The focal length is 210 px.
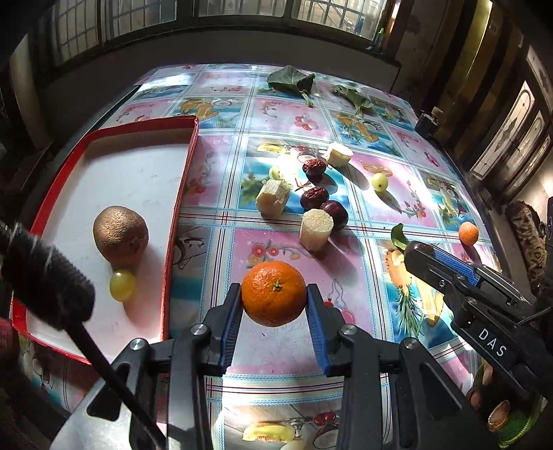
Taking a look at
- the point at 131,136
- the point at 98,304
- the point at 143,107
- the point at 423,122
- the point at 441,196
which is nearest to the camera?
the point at 98,304

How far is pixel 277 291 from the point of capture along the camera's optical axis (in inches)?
4.02

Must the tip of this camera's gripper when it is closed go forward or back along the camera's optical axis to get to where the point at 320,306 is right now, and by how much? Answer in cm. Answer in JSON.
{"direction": "back", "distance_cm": 3.7}

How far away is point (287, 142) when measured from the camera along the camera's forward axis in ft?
0.905

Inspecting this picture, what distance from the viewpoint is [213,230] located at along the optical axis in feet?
0.624

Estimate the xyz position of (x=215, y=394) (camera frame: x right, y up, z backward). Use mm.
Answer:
(-42, -115, -117)

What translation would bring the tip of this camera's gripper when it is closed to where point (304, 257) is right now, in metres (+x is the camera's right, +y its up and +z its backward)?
(0.027, 0.014, -0.057)

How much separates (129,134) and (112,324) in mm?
260

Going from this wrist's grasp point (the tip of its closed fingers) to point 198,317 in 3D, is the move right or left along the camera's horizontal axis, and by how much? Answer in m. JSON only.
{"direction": "left", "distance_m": 0.058}

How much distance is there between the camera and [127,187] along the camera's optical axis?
20.0 cm

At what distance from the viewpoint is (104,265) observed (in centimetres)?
15.0

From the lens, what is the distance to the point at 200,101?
0.328 meters

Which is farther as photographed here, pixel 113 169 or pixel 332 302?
pixel 113 169

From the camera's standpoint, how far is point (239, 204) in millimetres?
210

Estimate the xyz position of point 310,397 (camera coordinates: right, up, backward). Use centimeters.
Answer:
(2.7, -12.1, -12.3)

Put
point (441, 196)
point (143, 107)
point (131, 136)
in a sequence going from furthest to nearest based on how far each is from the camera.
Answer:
point (143, 107) → point (441, 196) → point (131, 136)

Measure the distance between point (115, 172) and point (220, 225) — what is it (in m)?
0.172

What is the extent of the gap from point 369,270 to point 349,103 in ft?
1.366

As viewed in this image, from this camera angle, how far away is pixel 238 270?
0.567 ft

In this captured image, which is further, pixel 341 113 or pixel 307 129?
pixel 341 113

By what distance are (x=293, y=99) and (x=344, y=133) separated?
0.142 meters

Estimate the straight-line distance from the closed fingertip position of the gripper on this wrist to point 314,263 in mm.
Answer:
66

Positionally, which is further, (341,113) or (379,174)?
(341,113)

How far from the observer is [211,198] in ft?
0.686

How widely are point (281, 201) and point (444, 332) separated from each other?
0.227m

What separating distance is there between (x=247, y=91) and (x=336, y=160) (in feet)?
0.885

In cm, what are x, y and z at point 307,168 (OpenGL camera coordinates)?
(3.8, 7.5, -23.2)
